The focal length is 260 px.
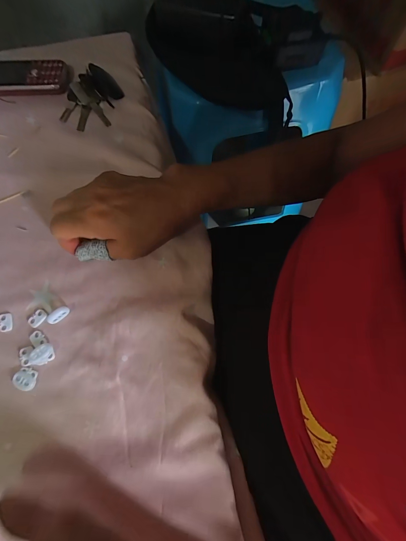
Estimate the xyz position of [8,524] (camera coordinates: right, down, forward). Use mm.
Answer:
(-132, 172, 178)

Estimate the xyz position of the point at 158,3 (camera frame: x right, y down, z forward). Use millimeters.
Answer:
(-62, -378, 372)

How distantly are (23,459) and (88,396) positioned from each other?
7.2cm

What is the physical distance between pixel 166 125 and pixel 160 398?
1.269 feet

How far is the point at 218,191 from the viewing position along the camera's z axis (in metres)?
0.265

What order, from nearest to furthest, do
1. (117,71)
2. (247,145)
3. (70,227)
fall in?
(70,227) → (117,71) → (247,145)

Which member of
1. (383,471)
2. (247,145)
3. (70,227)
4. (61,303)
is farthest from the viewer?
(247,145)

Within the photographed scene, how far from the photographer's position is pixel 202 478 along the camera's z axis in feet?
0.739

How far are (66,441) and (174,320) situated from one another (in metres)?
0.142

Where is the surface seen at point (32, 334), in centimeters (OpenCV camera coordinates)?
(-17.2, 6.5, 26.5)

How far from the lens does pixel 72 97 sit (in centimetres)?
35.6

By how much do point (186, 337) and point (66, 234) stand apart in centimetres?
15.1

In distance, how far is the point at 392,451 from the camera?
12.0cm

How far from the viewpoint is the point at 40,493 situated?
8.64 inches

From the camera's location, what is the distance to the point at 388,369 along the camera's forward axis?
136 mm

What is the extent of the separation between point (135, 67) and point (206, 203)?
27.4 cm

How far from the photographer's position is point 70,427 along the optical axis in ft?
0.783

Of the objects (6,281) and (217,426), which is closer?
(217,426)

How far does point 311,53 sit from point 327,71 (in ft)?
0.115

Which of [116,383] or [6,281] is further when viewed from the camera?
[6,281]

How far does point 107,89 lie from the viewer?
358 millimetres

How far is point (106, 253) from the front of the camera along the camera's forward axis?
265 millimetres
